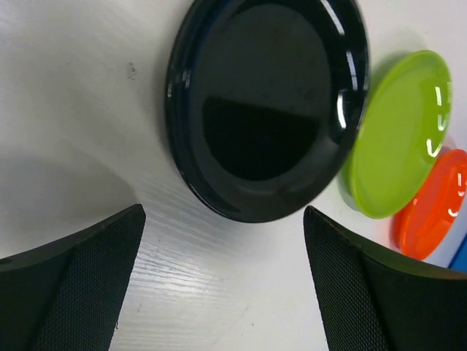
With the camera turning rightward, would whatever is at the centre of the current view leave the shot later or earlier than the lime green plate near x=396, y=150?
earlier
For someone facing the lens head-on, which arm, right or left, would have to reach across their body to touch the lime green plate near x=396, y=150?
right
